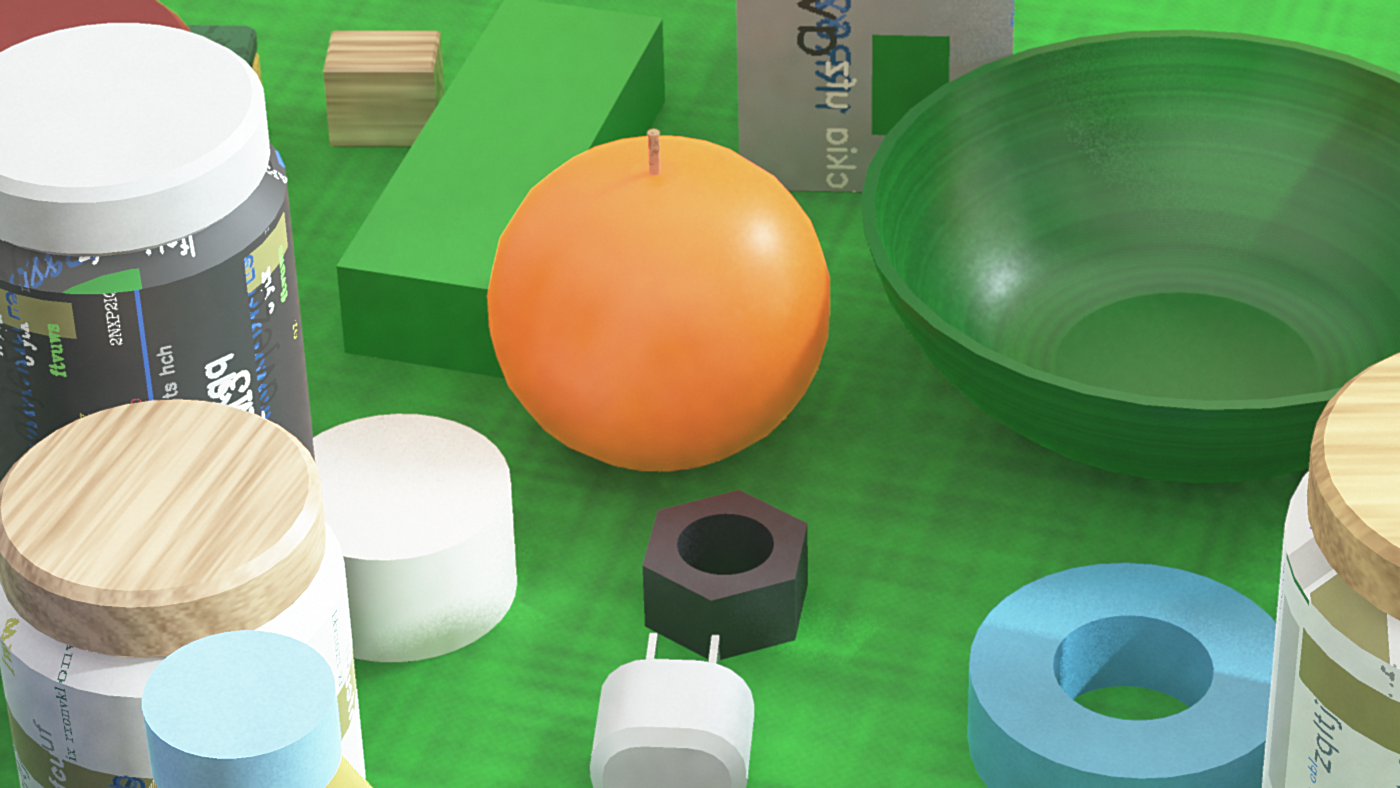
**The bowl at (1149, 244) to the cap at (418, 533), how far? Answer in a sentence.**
The bowl at (1149, 244) and the cap at (418, 533) are 20.8 centimetres apart.

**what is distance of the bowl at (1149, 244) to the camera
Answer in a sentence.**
The distance between the lens and the bowl at (1149, 244) is 91.5 centimetres.

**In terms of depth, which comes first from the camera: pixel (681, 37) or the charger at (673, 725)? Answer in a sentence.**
For pixel (681, 37) versus the charger at (673, 725), closer to the camera is the charger at (673, 725).

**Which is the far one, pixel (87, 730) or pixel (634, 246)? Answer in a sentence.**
Measured from the camera, the farther of pixel (87, 730) and pixel (634, 246) is pixel (634, 246).

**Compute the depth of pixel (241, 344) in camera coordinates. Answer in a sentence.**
The distance from the camera to pixel (241, 344) is 72.0 centimetres.

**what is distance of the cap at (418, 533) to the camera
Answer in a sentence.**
From the lens, the cap at (418, 533) is about 80.3 centimetres away.

